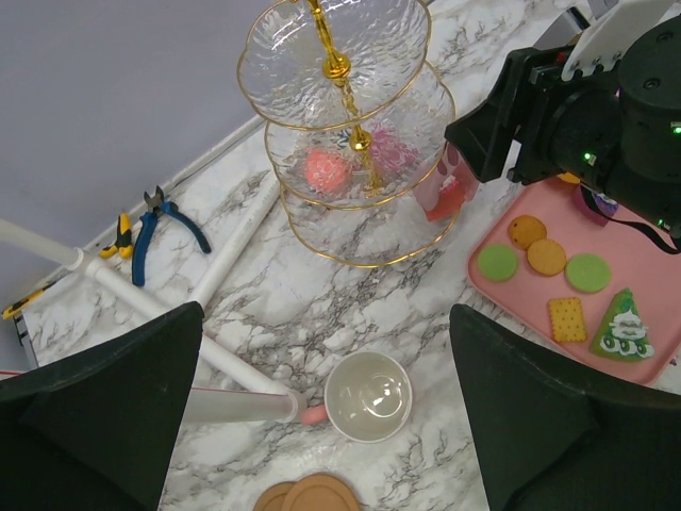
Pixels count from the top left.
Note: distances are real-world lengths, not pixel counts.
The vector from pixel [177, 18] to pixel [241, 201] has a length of 0.237m.
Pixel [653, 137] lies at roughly 0.201m from the camera.
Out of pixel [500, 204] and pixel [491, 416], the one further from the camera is pixel [500, 204].
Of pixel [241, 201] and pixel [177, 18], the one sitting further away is pixel [241, 201].
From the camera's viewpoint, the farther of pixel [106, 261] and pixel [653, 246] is pixel [106, 261].
